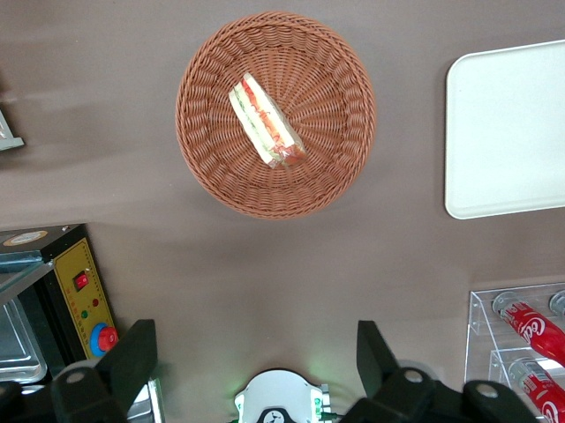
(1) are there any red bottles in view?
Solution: yes, on the right side
(2) Find the distance between the basket at (331, 159) and the camera. Use mm. Roughly is fine.
Solution: 557 mm
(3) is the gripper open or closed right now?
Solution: the gripper is open, with its two black fingers spread wide apart.
(4) So how far away from us is the sandwich at (266, 123) in this picture in mm? Roughly is fine.
Solution: 456 mm
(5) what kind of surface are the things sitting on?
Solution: they're on a plain grayish-brown surface.
